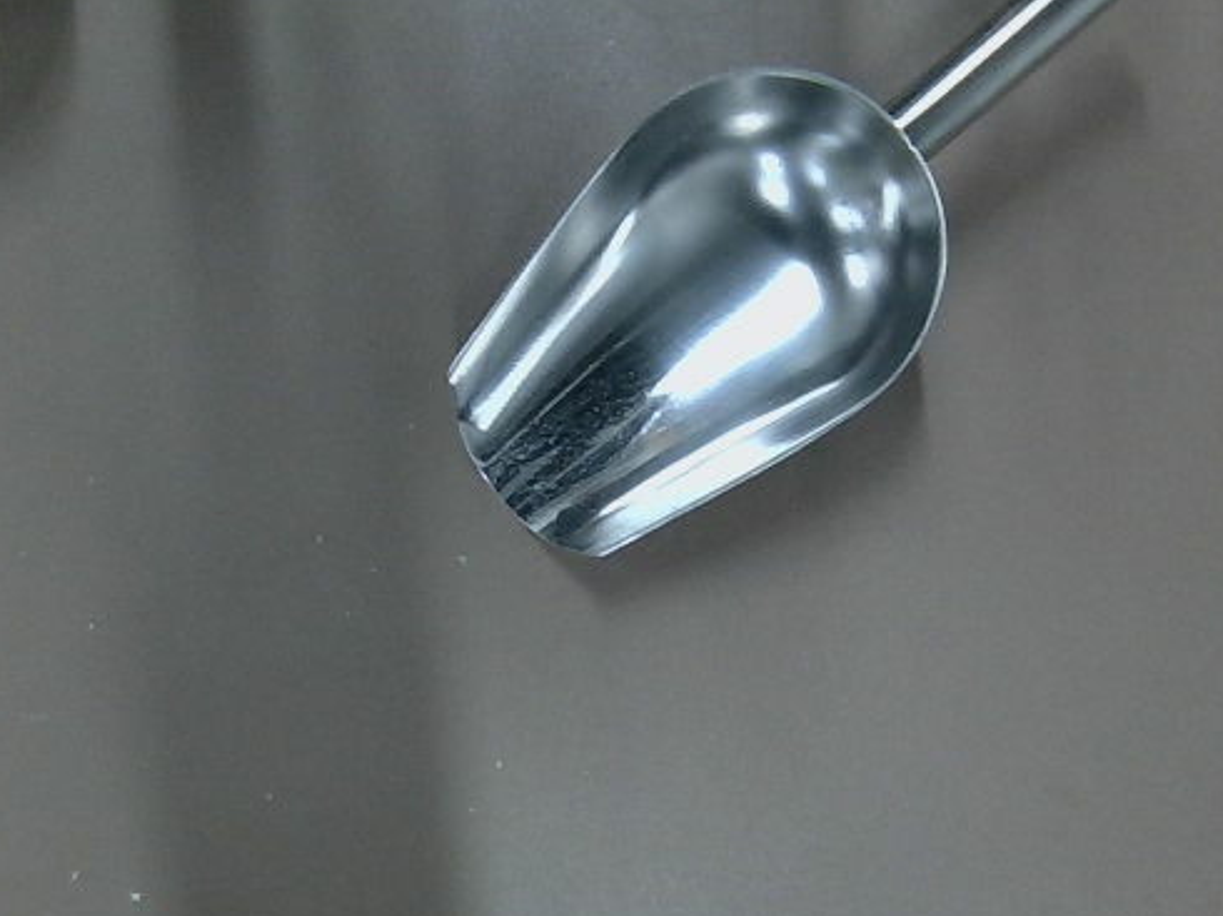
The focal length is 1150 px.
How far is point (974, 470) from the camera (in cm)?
34.9
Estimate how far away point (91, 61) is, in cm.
35.1
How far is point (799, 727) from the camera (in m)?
0.350
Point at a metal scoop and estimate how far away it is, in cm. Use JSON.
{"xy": [727, 295], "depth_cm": 32.7}
